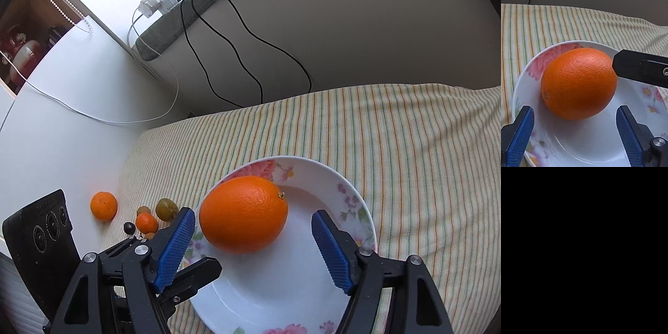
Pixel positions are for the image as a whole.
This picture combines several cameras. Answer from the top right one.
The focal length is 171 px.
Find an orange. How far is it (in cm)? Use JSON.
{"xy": [578, 84], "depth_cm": 13.5}
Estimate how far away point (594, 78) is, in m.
0.14
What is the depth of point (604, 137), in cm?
17.2
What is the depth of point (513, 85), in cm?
17.7
